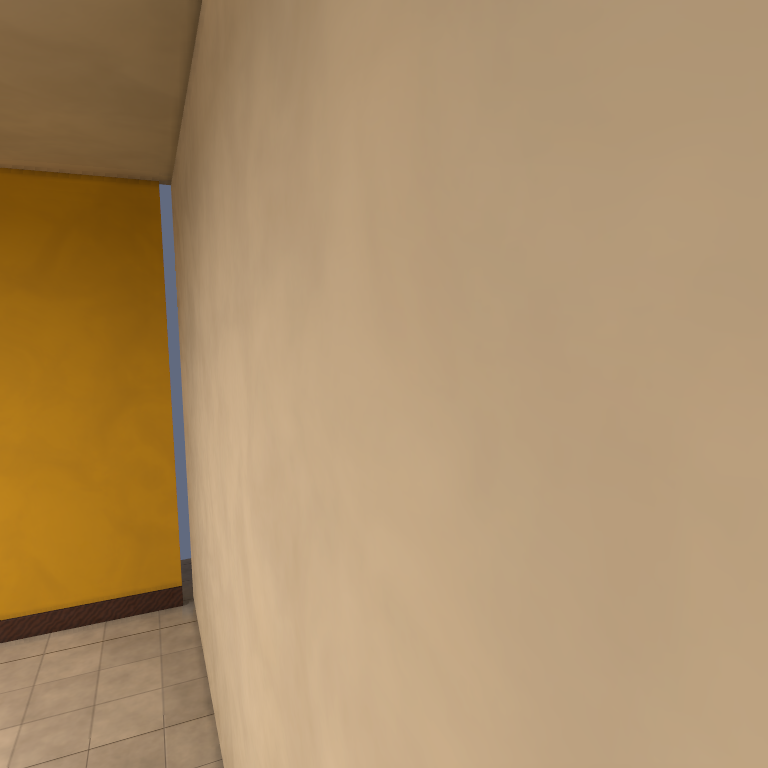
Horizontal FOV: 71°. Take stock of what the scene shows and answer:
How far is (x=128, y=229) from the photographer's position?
3246 mm

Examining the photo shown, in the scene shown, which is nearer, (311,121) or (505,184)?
(505,184)

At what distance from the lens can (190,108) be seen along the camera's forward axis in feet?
6.458

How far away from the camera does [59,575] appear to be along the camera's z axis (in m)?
3.260

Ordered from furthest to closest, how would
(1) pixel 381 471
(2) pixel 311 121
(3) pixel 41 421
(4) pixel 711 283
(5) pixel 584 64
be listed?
(3) pixel 41 421
(2) pixel 311 121
(1) pixel 381 471
(5) pixel 584 64
(4) pixel 711 283

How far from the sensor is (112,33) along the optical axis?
1657mm

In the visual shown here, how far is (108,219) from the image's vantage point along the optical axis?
3199mm

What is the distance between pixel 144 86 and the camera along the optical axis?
2019 mm

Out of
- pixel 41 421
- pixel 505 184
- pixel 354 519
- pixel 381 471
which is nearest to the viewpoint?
pixel 505 184

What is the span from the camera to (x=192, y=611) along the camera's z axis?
347.5 centimetres

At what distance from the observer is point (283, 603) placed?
37.28 inches

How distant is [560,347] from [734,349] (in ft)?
0.294

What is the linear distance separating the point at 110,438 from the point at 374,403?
10.717 ft

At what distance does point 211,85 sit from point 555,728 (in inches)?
62.35

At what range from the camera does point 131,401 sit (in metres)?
3.335

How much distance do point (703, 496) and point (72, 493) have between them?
12.096 ft

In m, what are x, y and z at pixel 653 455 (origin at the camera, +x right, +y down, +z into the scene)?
(0.114, 0.030, 0.229)

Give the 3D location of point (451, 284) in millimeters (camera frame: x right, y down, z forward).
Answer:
(46, -68, 371)

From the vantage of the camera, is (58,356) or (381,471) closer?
(381,471)

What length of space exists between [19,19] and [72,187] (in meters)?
1.703

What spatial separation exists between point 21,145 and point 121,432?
5.321 feet

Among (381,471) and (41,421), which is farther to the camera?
(41,421)

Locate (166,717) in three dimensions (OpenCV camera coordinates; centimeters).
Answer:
(-101.4, 155.5, 252.4)
